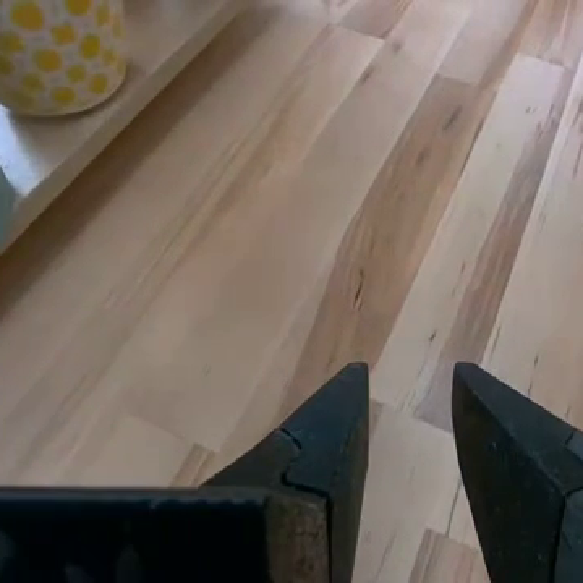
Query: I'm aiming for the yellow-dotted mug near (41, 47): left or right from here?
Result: Left
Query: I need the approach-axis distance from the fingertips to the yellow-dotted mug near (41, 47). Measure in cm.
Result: About 12.9 centimetres
